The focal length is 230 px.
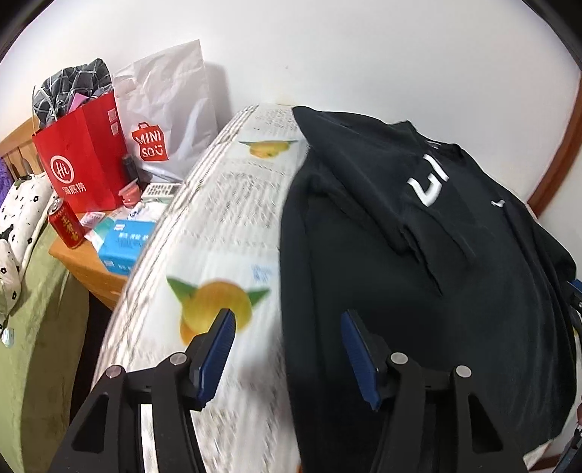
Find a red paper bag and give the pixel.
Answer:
(81, 162)

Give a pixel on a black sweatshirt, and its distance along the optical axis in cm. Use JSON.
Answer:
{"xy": [424, 279], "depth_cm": 19.8}

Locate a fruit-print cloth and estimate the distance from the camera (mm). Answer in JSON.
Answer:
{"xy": [224, 219], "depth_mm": 221}

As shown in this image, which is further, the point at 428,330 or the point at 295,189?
the point at 295,189

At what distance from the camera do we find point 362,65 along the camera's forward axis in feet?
1.249

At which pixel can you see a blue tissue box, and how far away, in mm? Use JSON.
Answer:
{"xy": [126, 245], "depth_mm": 313}

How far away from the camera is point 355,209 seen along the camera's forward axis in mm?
235

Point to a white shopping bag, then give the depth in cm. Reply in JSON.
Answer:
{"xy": [168, 117], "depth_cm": 37.1}

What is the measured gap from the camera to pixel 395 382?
6.3 centimetres

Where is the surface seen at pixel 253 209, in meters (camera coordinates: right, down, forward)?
(-0.038, -0.028, 0.233)

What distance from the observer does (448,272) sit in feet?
0.676

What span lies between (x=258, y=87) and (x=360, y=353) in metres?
0.539

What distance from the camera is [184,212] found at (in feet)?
0.736

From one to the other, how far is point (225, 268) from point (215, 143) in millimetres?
229

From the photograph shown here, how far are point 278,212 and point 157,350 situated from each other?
0.168 m

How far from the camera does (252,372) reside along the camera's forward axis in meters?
0.135

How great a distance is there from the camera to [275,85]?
43.8 centimetres

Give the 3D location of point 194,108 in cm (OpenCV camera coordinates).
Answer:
(-19.8, -27.2, 40.2)

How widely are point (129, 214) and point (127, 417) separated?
0.502 m

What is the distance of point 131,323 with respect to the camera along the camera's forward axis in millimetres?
143

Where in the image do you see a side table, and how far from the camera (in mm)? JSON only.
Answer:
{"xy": [92, 268], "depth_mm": 340}

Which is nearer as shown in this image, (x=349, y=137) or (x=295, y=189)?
(x=295, y=189)

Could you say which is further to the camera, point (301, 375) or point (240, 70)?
point (240, 70)
